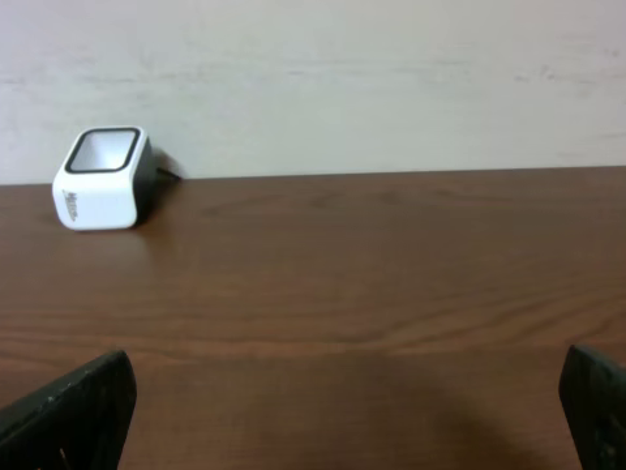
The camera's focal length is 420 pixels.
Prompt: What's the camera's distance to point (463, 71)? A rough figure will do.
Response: Seen from the camera, point (463, 71) lies at a depth of 22 inches.

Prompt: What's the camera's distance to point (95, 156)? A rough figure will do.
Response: Seen from the camera, point (95, 156) lies at a depth of 20 inches.

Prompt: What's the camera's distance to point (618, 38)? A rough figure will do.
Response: Seen from the camera, point (618, 38) lies at a depth of 21 inches.

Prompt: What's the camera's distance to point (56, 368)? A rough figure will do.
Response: Seen from the camera, point (56, 368) lies at a depth of 13 inches.

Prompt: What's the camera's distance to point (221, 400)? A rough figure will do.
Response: Seen from the camera, point (221, 400) lies at a depth of 11 inches.

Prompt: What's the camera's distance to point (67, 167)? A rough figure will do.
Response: Seen from the camera, point (67, 167) lies at a depth of 19 inches.

